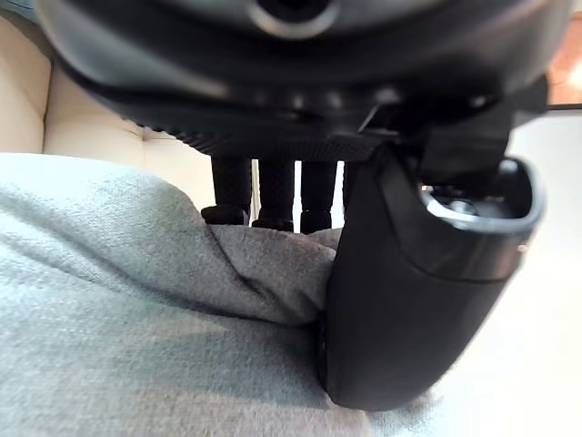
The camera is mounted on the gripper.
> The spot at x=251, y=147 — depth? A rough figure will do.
About 7 centimetres.
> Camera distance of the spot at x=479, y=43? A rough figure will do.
Its depth is about 4 centimetres.
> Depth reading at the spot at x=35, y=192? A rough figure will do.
Its depth is about 7 centimetres.
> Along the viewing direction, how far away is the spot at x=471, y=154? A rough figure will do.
Roughly 5 centimetres from the viewpoint.
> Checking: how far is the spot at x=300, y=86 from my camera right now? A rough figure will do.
5 centimetres.
